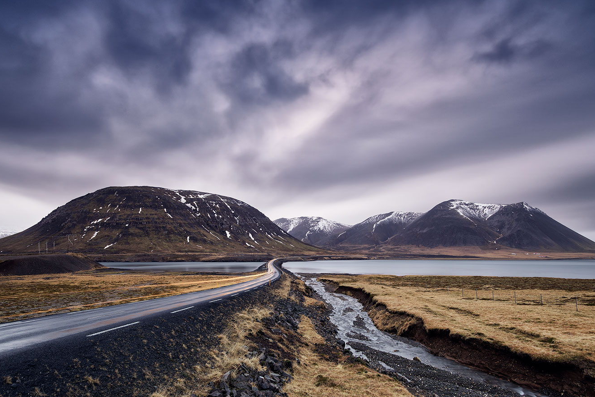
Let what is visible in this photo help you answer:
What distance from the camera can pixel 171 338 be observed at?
15430 mm

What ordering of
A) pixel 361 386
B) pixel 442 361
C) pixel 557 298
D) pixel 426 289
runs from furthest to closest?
pixel 426 289 > pixel 557 298 > pixel 442 361 > pixel 361 386

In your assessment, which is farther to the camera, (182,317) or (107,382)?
(182,317)

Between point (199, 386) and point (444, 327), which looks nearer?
point (199, 386)

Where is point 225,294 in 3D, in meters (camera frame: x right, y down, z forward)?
(-8.93, 11.96, 33.72)

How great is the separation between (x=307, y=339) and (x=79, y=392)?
18.4 meters

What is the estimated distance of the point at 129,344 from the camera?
1323cm

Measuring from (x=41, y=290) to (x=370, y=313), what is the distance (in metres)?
51.4

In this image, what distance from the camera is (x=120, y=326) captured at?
15857 mm

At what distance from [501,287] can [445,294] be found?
22.0m

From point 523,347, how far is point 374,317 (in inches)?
742

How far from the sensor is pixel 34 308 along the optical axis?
25157 millimetres

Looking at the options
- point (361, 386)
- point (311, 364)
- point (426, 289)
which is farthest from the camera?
point (426, 289)

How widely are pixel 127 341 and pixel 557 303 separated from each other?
161 ft

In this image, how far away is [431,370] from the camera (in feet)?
67.1

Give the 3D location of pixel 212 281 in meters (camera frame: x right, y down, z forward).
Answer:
(-17.97, 17.86, 57.75)

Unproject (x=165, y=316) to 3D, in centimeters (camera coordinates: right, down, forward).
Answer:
(-926, 831, 1897)

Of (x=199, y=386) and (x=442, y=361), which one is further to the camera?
(x=442, y=361)

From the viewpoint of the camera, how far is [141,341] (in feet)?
45.7

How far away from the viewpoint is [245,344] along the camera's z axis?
1785cm

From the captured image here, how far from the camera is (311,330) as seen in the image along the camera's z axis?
89.3ft

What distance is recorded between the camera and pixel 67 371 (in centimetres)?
970

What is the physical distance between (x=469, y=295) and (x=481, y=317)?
2118 centimetres
